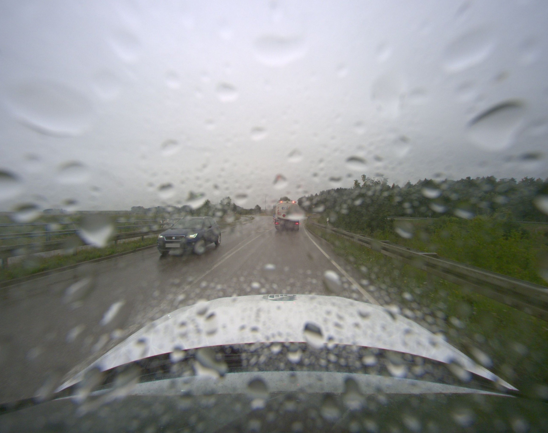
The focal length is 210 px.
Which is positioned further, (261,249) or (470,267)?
(261,249)

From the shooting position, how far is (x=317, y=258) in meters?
7.58

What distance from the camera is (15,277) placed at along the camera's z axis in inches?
209

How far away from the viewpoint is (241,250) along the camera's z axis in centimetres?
930

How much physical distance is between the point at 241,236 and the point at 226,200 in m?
45.9

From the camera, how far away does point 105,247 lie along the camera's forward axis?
915cm

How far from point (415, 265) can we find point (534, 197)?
358ft

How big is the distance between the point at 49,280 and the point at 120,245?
391cm

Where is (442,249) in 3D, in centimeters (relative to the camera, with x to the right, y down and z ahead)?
(509, 99, 623)

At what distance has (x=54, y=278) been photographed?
640cm

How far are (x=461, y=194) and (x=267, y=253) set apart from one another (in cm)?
9881

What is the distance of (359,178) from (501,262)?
12.1m

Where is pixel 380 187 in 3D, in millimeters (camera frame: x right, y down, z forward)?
(8880, -2396, 17203)

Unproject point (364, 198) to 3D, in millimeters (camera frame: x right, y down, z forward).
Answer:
(7628, -1529, 17403)

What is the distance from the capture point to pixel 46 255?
266 inches

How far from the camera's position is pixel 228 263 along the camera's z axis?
22.0 ft

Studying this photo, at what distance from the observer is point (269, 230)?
20.7 m

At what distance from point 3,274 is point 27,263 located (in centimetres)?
108

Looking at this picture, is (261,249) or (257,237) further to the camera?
(257,237)

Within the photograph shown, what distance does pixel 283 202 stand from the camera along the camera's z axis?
2070 cm

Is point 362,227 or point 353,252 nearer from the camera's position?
point 353,252

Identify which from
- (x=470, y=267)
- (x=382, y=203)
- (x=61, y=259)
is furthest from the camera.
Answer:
(x=382, y=203)

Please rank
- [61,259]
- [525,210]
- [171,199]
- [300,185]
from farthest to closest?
1. [525,210]
2. [300,185]
3. [171,199]
4. [61,259]
